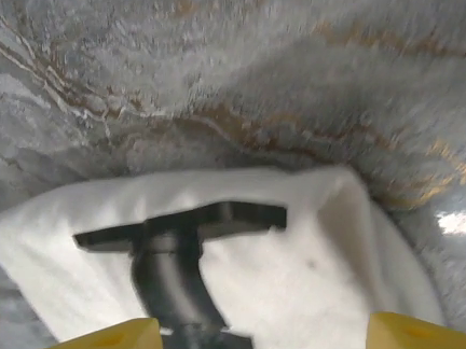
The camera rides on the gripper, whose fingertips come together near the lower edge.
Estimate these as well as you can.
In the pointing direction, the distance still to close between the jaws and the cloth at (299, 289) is 0.8 in.
